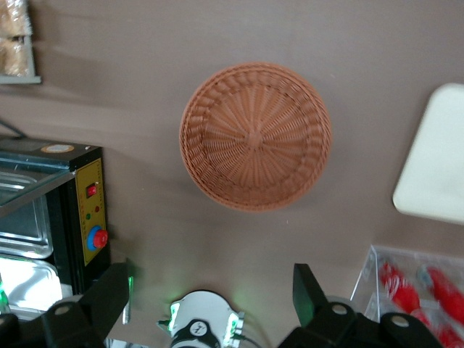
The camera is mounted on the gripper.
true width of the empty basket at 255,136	0.292 metres.
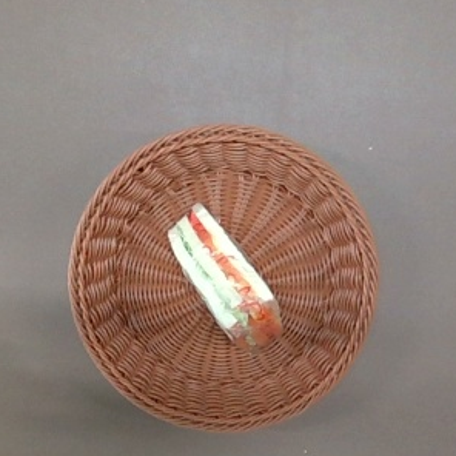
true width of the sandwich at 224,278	0.050 metres.
